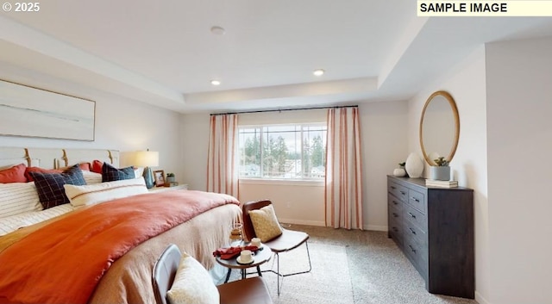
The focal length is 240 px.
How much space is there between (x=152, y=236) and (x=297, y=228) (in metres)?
2.94

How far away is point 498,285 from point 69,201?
3.85m

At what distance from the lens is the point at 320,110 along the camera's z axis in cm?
435

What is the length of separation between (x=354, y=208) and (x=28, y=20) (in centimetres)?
453

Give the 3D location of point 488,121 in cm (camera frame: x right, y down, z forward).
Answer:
(177, -25, 197)

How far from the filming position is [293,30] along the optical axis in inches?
84.2

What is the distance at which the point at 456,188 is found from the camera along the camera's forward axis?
224 cm

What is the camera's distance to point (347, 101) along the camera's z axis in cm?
399

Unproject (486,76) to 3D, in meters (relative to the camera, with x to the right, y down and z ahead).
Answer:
(1.76, -0.63, 1.98)

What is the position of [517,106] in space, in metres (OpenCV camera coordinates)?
(1.96, -0.37, 1.93)

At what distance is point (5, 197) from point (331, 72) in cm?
351

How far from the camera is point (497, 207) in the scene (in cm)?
194

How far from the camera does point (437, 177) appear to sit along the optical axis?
2438 millimetres

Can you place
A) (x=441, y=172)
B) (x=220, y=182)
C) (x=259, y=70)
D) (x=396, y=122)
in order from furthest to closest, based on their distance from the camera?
(x=220, y=182) → (x=396, y=122) → (x=259, y=70) → (x=441, y=172)

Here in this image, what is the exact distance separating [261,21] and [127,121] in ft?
9.68

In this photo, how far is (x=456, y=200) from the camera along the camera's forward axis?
2.19 meters

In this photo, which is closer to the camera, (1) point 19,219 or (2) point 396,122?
(1) point 19,219

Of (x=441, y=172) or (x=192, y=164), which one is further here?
(x=192, y=164)

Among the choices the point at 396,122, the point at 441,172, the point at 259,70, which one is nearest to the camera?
the point at 441,172

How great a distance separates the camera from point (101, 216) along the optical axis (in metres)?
1.69

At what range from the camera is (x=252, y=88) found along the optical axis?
12.6 ft

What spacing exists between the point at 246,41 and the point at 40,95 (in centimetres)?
243

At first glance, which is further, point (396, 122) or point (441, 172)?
point (396, 122)
